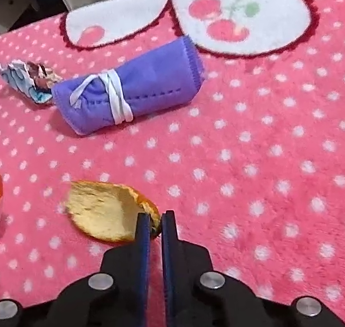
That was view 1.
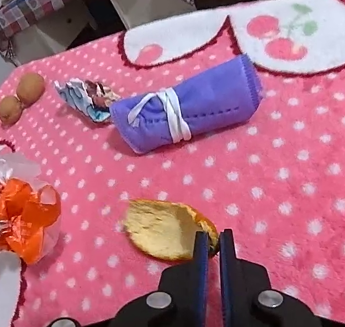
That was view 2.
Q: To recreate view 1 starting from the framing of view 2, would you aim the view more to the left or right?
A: right
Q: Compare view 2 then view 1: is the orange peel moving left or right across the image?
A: left
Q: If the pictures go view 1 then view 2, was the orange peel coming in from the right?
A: no
